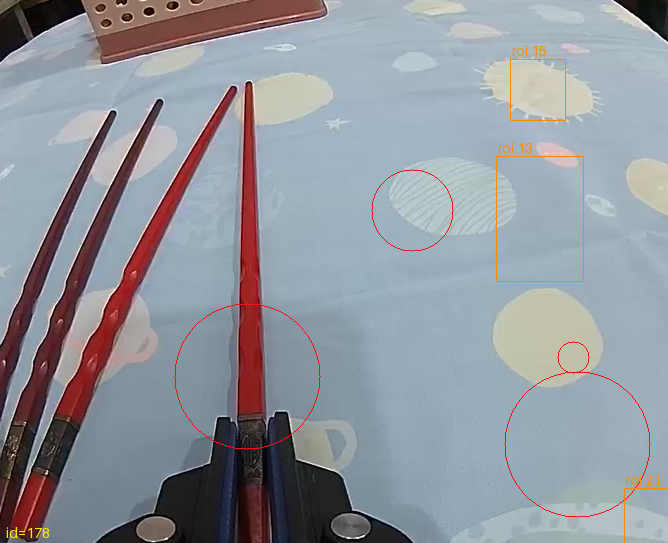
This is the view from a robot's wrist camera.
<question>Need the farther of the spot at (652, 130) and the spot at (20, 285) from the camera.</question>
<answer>The spot at (652, 130).</answer>
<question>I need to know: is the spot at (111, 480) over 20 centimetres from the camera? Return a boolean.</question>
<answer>False</answer>
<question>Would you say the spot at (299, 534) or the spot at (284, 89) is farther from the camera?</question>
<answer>The spot at (284, 89).</answer>
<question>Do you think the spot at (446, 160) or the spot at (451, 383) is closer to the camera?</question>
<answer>The spot at (451, 383).</answer>
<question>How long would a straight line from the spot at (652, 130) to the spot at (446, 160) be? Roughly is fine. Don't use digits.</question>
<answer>Twelve centimetres.</answer>
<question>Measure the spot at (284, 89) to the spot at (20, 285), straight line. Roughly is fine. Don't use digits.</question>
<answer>Seventeen centimetres.</answer>
